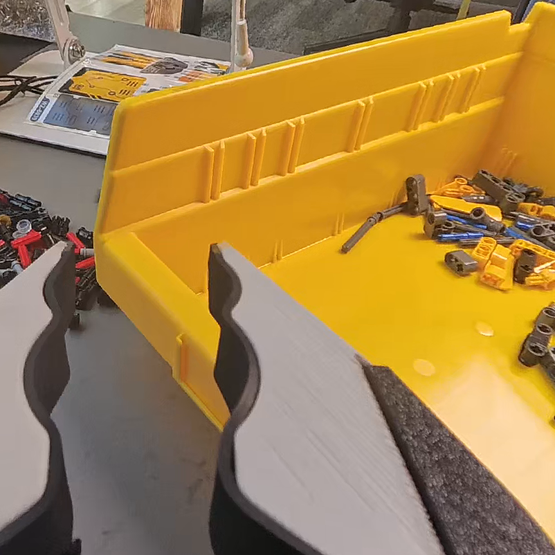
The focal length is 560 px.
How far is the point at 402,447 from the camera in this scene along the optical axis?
0.275 feet

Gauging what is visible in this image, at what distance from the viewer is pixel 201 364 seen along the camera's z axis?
0.605 feet

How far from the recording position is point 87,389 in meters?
0.219

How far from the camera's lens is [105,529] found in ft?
0.583

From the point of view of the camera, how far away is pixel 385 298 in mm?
297

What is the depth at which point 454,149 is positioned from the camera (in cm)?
37.7

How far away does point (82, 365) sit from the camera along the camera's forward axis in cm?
22.8

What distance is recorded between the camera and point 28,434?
0.073 meters

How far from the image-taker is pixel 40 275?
109 mm
